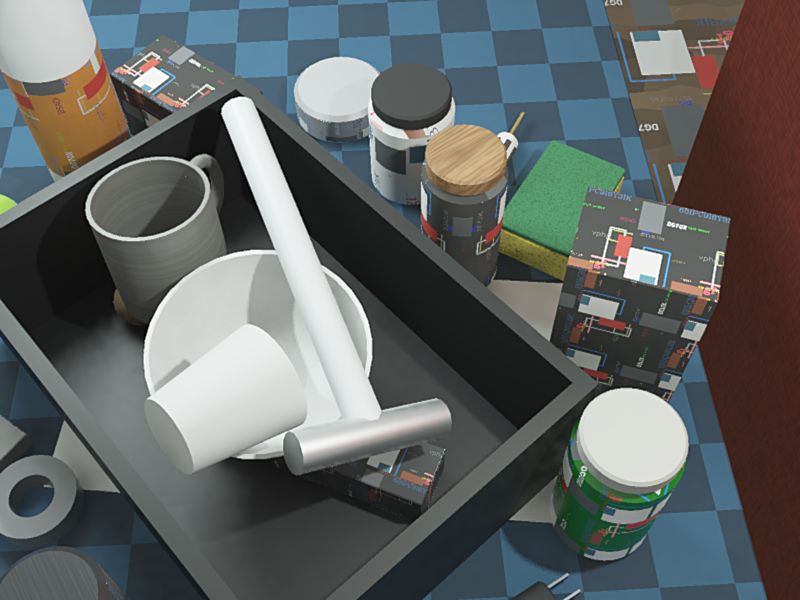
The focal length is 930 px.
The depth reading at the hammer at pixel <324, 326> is 0.608 metres.
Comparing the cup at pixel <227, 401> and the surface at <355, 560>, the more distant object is the surface at <355, 560>.
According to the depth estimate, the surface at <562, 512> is 0.620 metres from the camera.
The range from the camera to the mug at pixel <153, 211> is 0.717 metres.
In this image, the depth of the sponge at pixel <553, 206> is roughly 0.771 metres.
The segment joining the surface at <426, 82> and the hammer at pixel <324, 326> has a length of 0.254 metres.
